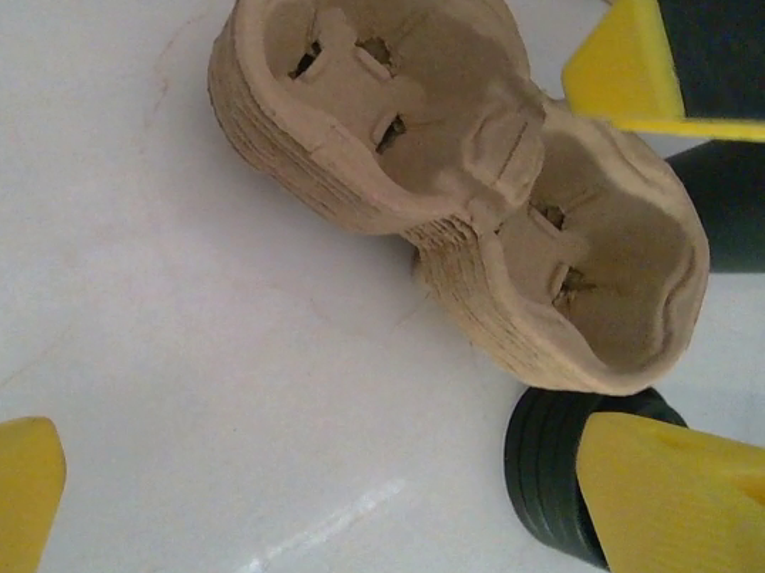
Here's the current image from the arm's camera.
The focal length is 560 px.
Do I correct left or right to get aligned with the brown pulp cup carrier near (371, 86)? Right
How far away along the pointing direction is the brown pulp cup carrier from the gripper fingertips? 6.7 in
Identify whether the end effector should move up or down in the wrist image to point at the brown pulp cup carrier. Up
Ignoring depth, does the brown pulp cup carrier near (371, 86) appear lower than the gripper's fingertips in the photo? No
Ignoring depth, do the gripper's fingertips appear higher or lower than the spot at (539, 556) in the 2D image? Higher
